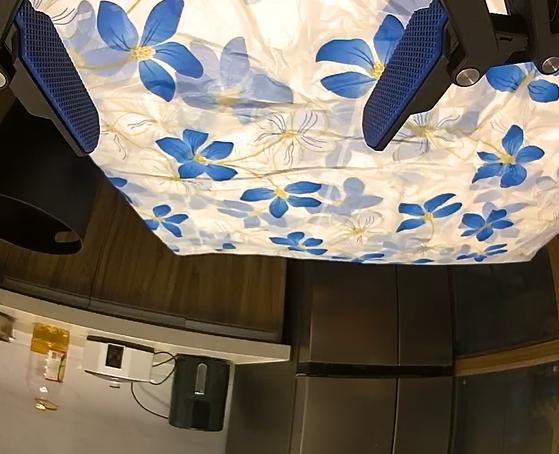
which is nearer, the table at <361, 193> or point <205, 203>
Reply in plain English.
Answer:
When the table at <361, 193> and point <205, 203> are compared by distance to the camera, the closer is the table at <361, 193>.
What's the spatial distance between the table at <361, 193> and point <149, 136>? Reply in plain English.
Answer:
The table at <361, 193> and point <149, 136> sit about 26.1 cm from each other.
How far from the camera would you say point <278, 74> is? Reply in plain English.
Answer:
The estimated depth of point <278, 74> from the camera is 27.4 cm.
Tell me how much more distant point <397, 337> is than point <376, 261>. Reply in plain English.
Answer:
From the camera, point <397, 337> is more distant than point <376, 261> by 46.4 cm.
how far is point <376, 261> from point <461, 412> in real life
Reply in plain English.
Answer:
Between point <461, 412> and point <376, 261>, the distance is 107.4 cm.
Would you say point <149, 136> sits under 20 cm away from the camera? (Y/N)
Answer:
N.
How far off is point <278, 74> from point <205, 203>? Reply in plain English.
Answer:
A string stretched from point <205, 203> to point <278, 74> would measure 26.3 cm.
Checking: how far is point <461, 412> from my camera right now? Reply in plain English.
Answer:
Point <461, 412> is at a depth of 115.5 cm.
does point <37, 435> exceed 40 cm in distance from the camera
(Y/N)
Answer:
Y.
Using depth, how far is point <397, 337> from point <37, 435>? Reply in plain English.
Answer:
Point <37, 435> lies at a distance from point <397, 337> of about 153.4 cm.
